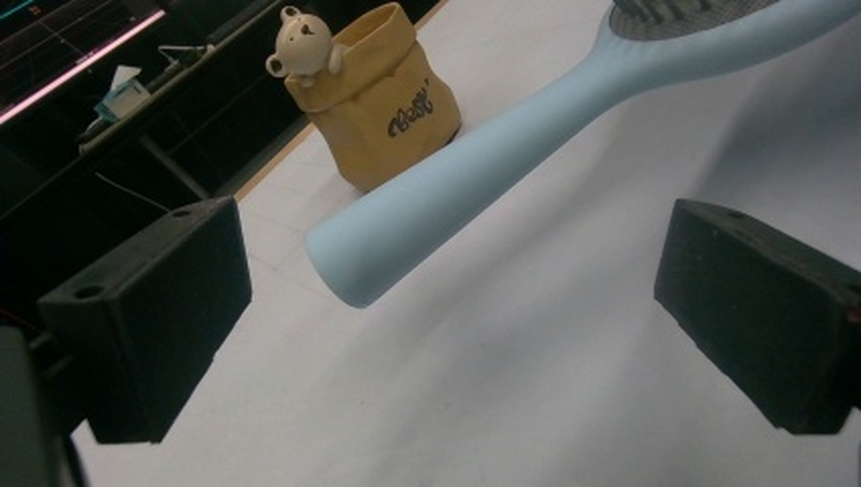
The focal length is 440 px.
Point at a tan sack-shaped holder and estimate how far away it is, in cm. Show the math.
Pixel: (380, 108)
Opposite edges: (321, 131), (428, 64)
Span in pixels = √((428 − 321)² + (131 − 64)²) = 126 px
True span ≈ 7.0 cm
Distance from the camera = focal length × true span / span in pixels = 440 × 7.0 / 126 = 24.4 cm
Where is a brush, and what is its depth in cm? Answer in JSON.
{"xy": [671, 41], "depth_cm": 11.0}
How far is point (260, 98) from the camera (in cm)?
163.3
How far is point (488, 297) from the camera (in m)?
0.168
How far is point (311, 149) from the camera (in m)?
0.395
